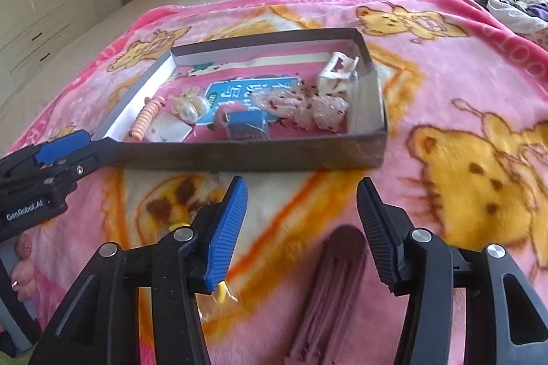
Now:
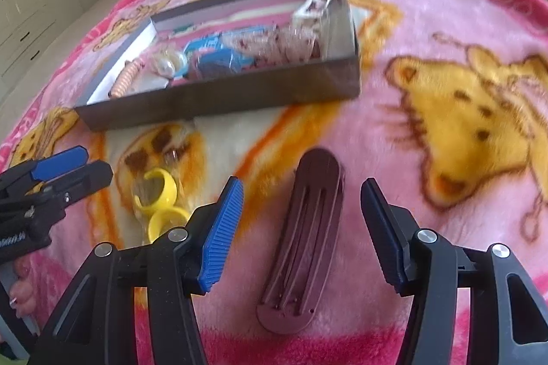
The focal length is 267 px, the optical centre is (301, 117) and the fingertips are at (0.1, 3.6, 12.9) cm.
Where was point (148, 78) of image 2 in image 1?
[169, 121]
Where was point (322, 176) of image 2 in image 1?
[349, 250]
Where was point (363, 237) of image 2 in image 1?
[381, 301]
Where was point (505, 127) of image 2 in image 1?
[513, 201]
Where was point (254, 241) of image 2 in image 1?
[280, 300]
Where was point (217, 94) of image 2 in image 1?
[246, 154]
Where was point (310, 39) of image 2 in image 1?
[341, 109]
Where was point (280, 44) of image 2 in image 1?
[311, 112]
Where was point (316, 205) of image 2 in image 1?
[341, 275]
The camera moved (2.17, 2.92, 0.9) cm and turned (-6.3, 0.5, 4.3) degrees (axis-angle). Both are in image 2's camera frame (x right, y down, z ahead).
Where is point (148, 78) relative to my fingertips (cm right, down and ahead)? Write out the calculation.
In image 1: (169, 121)
Lens distortion: too large to triangulate
Depth by eye ≈ 26.2 cm
Right of the camera ≈ -17.2 cm
Down from the camera ≈ -4.4 cm
Offset = (right, down, depth) - fingertips = (-17.2, -4.4, 26.2) - (0.1, 3.6, 12.9) = (-17.3, -8.0, 13.3) cm
Between the fingers? no
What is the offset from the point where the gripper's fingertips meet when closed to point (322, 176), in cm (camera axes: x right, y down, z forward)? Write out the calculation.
In image 1: (349, 250)
Lens distortion: too large to triangulate
Depth by eye ≈ 14.5 cm
Right of the camera = (x - centre x) * depth / focal length = (322 - 301) * 14.5 / 267 = 1.1 cm
Down from the camera = (y - centre y) * depth / focal length = (176 - 117) * 14.5 / 267 = 3.2 cm
Offset = (right, down, depth) - fingertips = (1.1, 3.2, 14.5) - (0.1, 3.6, 12.9) = (1.0, -0.4, 1.6) cm
Between the fingers? no
